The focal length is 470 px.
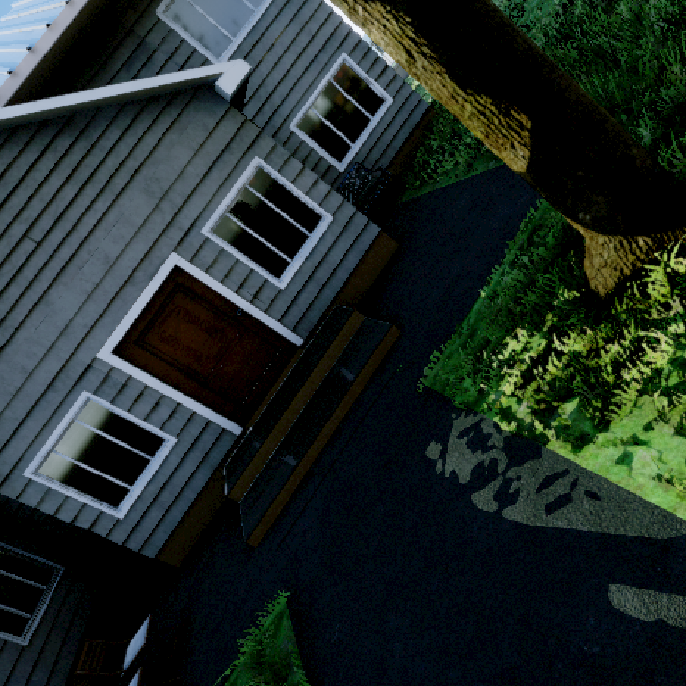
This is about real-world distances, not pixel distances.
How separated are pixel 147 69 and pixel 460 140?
5.92 metres

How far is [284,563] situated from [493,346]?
9.59 feet

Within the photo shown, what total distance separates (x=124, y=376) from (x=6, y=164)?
2.97 m

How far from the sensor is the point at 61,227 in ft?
20.7

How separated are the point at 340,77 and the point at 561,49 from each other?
194 inches

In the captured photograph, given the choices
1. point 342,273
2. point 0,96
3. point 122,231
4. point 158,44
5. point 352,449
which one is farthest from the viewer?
point 158,44

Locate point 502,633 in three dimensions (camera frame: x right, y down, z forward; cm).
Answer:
(83, 150, 241)

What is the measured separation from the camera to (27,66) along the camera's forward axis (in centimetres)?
795

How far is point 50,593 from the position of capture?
336 inches

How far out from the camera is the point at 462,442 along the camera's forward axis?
11.5ft

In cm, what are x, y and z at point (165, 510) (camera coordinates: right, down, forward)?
(-257, 244, 713)

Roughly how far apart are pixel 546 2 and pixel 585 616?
1074cm

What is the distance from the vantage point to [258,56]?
936 cm

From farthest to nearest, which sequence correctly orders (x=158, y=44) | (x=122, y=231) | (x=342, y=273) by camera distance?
(x=158, y=44), (x=342, y=273), (x=122, y=231)

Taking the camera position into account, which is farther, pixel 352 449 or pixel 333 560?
pixel 352 449

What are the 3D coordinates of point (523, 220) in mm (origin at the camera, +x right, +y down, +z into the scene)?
(1735, -1179, 4389)

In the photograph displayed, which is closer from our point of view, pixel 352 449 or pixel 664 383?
pixel 664 383

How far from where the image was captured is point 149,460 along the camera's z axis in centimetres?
703

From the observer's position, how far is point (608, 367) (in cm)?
266

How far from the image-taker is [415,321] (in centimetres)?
542

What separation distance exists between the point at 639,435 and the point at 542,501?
0.64 meters

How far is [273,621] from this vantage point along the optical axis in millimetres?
4293
